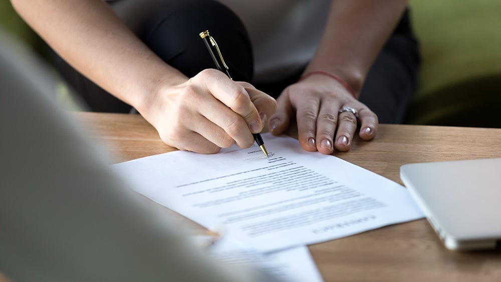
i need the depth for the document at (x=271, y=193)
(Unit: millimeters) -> 711 millimeters
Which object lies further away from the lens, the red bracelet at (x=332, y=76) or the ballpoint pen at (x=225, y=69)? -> the red bracelet
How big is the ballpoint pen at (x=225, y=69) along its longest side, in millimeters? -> 148 millimeters
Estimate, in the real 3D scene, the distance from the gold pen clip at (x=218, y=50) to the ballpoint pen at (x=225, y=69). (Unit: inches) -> 0.8 inches
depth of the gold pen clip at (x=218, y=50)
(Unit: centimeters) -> 84.2 centimeters
